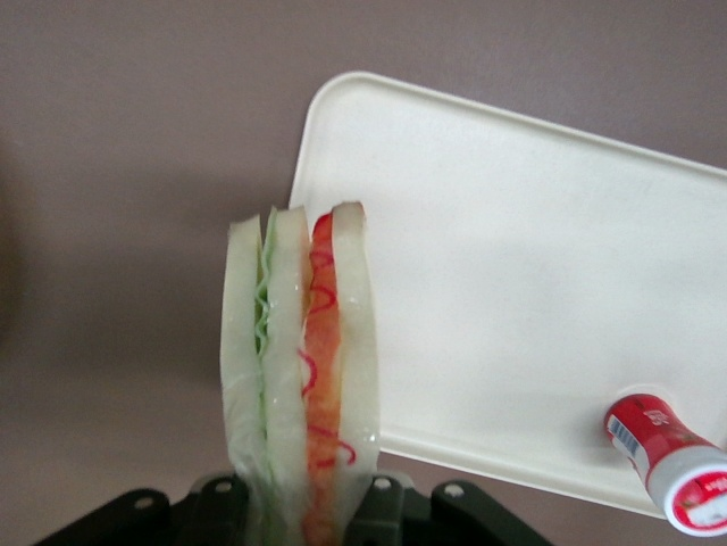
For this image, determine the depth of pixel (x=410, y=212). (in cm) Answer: Somewhere near 31 cm.
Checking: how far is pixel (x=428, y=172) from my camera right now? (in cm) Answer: That's 30 cm.
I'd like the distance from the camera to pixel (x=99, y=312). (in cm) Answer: Roughly 34 cm from the viewpoint.
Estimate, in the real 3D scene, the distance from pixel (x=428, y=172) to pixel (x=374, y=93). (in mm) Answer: That's roughly 62 mm.
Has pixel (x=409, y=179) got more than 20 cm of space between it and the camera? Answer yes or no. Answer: yes
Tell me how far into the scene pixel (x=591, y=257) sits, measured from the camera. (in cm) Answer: Roughly 31 cm from the viewpoint.
